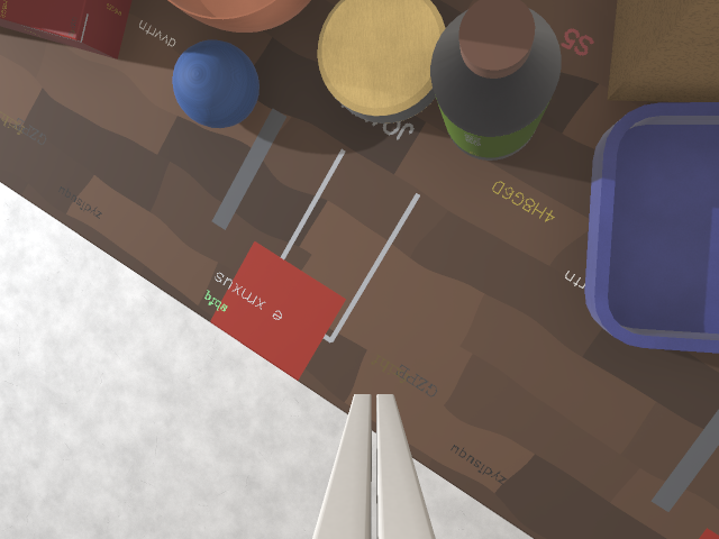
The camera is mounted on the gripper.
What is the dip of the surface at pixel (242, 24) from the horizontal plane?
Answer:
87°
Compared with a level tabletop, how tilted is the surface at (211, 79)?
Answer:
21°
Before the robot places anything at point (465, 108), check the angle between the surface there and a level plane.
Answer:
61°
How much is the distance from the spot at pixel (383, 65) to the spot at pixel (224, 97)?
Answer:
10.6 centimeters
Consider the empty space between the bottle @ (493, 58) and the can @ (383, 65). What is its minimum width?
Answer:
0.7 centimeters
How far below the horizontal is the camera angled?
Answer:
78°
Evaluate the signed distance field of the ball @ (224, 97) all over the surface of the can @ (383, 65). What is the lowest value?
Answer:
4.5 centimeters
